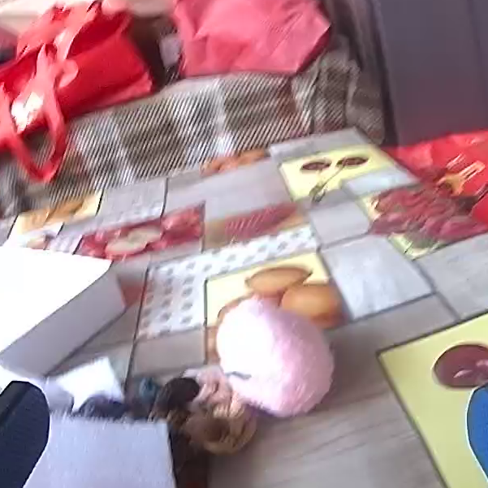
Working left-to-right across the frame, which of the pink fluffy ball and the white foam block at pixel (94,471) gets handled last, the white foam block at pixel (94,471) or the pink fluffy ball? Answer in JSON.
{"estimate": "the pink fluffy ball"}

If a robot mixed up left and right and fetched what it thought was the right one of the pink fluffy ball and the white foam block at pixel (94,471) in this image, which would it bring, the pink fluffy ball or the white foam block at pixel (94,471)? Answer in JSON.
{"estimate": "the white foam block"}

A scan reads the image's pixels row by row starting from the top. Which does it reach first, the pink fluffy ball or the white foam block at pixel (94,471)? Answer in JSON.
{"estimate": "the pink fluffy ball"}

